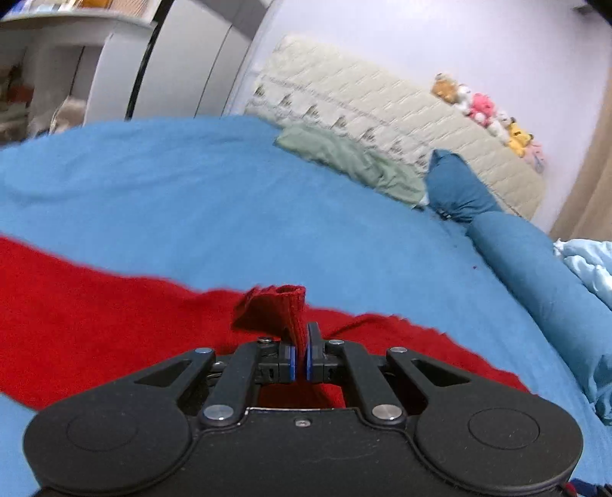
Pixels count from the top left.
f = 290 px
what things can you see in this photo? there's a bed with blue bedding, a red cloth, a greenish-grey cloth, blue pillows, a pale headboard, some small plush toys and a black gripper.
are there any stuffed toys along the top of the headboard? yes, a row of small plush toys is sitting up there.
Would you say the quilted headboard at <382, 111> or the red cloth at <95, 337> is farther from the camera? The quilted headboard is the farther one.
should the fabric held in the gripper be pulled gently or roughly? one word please gently
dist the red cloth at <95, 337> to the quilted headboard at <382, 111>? Estimated: 1536 mm.
